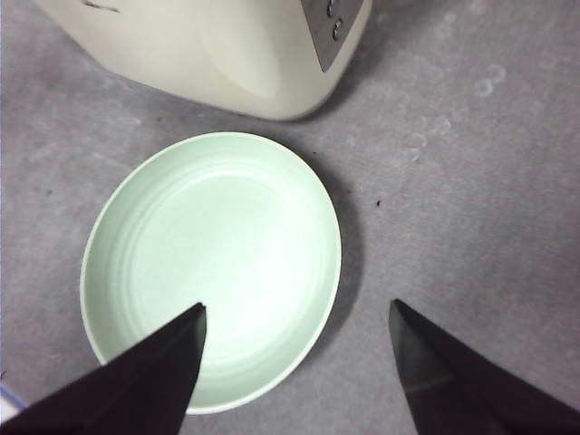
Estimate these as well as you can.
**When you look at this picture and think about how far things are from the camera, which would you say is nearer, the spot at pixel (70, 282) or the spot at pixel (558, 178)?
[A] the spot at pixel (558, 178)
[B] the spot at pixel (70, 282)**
A

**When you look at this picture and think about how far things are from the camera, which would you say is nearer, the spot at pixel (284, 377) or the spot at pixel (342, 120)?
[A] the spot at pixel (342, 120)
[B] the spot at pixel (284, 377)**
B

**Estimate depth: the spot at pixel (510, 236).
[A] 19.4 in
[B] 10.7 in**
B

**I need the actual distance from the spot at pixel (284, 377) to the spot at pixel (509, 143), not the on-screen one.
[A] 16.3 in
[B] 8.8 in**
B

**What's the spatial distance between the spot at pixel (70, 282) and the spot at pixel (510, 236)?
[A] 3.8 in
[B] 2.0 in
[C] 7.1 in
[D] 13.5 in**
D

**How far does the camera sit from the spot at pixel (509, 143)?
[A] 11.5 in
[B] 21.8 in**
A

